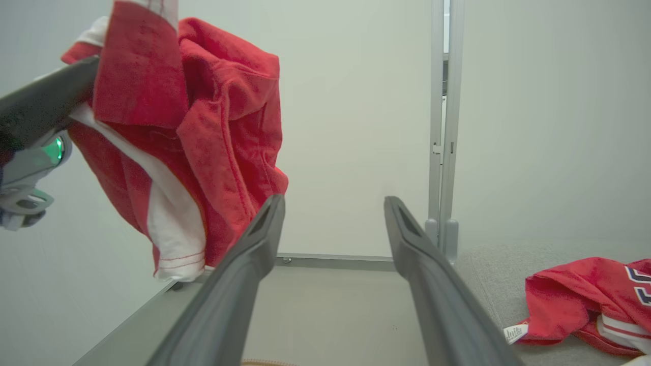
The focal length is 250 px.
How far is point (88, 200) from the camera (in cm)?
64.0
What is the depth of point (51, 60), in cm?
56.0
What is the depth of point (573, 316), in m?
0.258
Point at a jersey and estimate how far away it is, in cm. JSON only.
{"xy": [588, 295], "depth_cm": 25.5}
